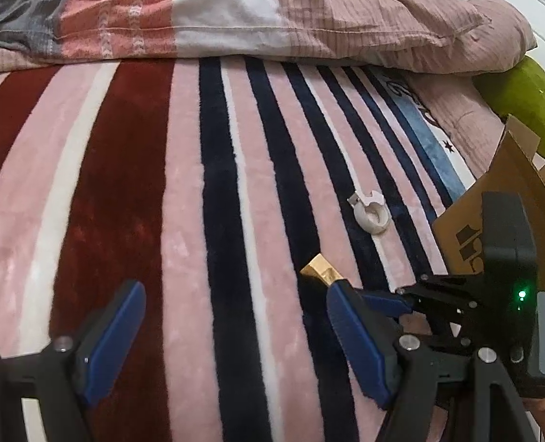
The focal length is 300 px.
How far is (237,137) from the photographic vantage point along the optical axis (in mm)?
291

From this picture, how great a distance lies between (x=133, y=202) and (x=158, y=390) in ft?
0.449

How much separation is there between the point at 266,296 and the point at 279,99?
10.27 inches

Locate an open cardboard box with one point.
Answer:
(533, 215)

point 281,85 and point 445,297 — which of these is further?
point 281,85

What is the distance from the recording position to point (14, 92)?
0.687 ft

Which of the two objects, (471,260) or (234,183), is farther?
(471,260)

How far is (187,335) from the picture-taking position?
0.566ft

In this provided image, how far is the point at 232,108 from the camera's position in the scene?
31.6 cm

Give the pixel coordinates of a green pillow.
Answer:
[537, 109]

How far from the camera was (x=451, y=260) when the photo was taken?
304mm

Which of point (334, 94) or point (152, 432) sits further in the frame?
point (334, 94)

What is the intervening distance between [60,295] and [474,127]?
674mm

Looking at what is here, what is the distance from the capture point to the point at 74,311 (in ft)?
0.489

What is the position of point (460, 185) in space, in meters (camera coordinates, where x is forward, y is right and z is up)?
(0.427, 0.320, 0.054)

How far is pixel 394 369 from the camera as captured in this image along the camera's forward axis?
7.2 centimetres

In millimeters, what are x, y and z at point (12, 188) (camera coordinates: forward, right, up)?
(166, -203, 23)

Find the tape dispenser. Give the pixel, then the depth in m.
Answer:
(369, 215), 0.287 m

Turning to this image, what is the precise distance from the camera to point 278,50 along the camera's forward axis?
37.3 centimetres

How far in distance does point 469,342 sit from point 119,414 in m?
0.215
